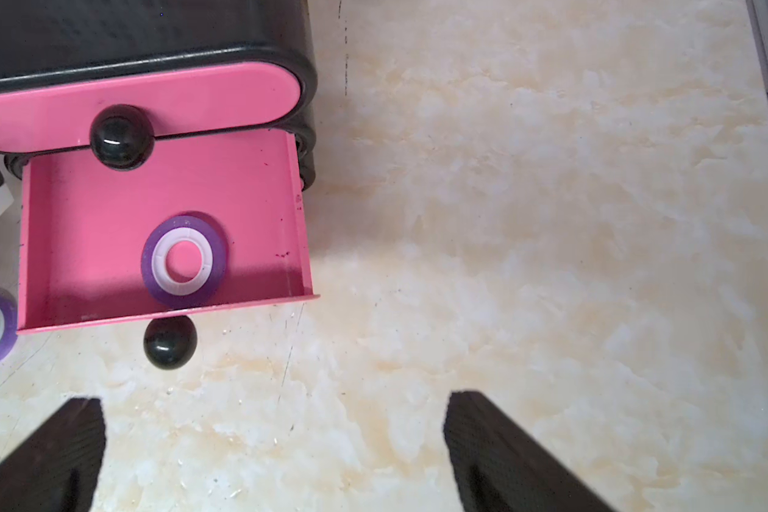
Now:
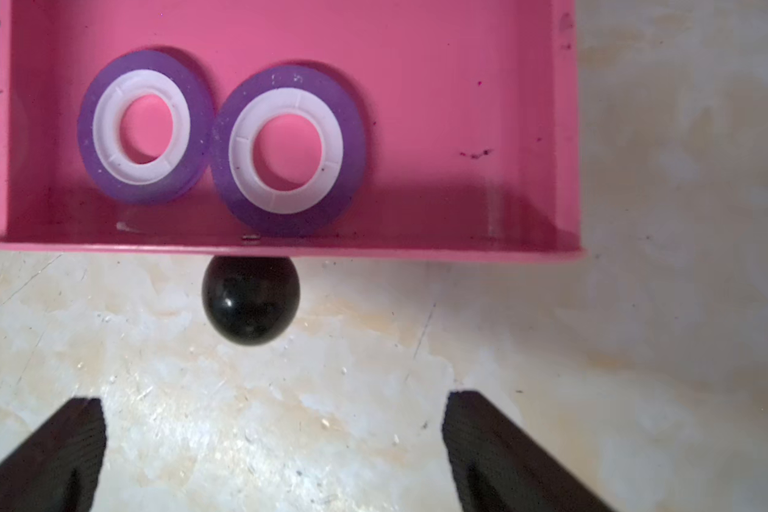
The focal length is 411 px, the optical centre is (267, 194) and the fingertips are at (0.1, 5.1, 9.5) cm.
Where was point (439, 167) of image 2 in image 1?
[265, 262]
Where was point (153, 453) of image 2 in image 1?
[111, 492]
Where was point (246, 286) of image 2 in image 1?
[167, 341]
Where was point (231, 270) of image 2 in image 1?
[159, 329]
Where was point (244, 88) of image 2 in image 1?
[158, 229]
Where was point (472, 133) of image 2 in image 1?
[279, 244]
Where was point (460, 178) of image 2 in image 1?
[276, 267]
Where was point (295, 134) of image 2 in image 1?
[187, 251]
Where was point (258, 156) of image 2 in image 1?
[168, 265]
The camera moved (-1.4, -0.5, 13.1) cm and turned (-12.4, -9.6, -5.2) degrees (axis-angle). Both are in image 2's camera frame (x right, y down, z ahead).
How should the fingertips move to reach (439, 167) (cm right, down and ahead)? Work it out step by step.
In image 1: (265, 262)
Lens distortion: small
Corrected for the turn = (265, 262) rotated by (12.4, 9.6, 5.2) degrees = (332, 175)
Disparity in x = 332 − 439 = -107 px
Pixels from centre = 332 − 267 = 65 px
Depth = (focal length × move right − pixels from centre × move ahead) / disparity = (411 × (-1.4) − 65 × 13.1) / (-107) = (-575.4 − 851.5) / (-107) = -1426.9 / (-107) = 13.3 cm
Right of the camera = (x − centre x) × depth / focal length = (439 − 267) × 13.3 / 411 = 5.6 cm
Down from the camera = (y − centre y) × depth / focal length = (167 − 194) × 13.3 / 411 = -0.9 cm
Offset = (right, down, depth) − fingertips = (5.6, -0.9, 13.3) − (0.1, 5.1, 9.5) = (5.5, -6.0, 3.8) cm
Is that point where the fingertips would close? no
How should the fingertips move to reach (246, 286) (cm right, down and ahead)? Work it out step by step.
In image 1: (167, 341)
Lens distortion: small, but non-square pixels can throw off triangulation
Depth ≈ 12.0 cm
Right of the camera ≈ -0.6 cm
Down from the camera ≈ 2.5 cm
Offset = (right, down, depth) − fingertips = (-0.6, 2.5, 12.0) − (0.1, 5.1, 9.5) = (-0.7, -2.6, 2.5) cm
Is that point where the fingertips would close? no
